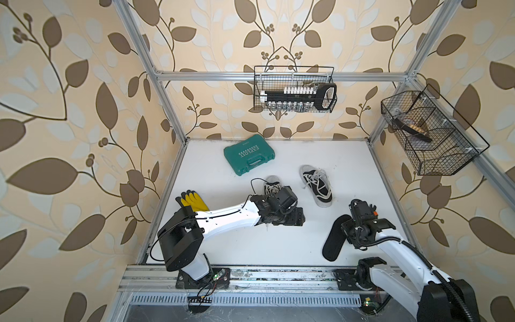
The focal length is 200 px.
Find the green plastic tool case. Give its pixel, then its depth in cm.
(246, 154), 108.9 cm
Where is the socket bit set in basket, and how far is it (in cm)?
(323, 96), 85.0 cm
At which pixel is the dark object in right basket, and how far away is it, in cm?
(396, 123), 78.3 cm
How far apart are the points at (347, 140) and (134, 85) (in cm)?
116.5
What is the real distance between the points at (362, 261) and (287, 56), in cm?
86.6
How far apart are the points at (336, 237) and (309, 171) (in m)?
0.337
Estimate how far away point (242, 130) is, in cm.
120.5
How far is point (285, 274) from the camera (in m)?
0.770
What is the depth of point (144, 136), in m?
0.913
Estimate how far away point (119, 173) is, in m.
0.737
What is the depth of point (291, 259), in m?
0.796
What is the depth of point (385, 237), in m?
0.561
